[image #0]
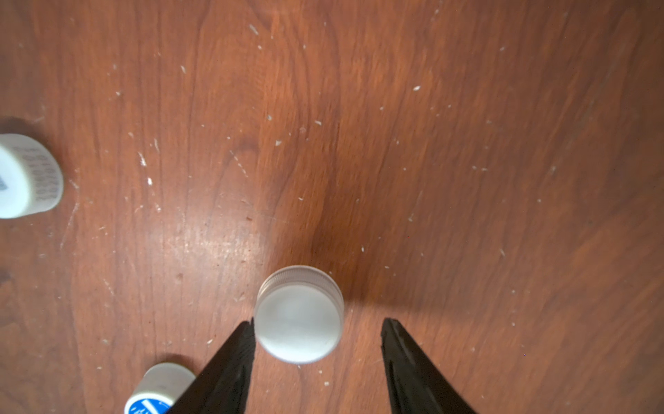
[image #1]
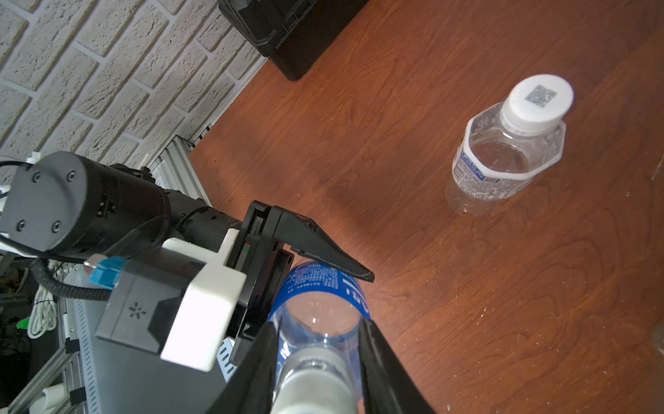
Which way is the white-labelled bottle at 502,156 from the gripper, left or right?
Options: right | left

right

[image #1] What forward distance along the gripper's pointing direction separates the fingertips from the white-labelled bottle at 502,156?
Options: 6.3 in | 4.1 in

4.1 in

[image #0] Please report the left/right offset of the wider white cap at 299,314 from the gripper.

Left 0.4 in.

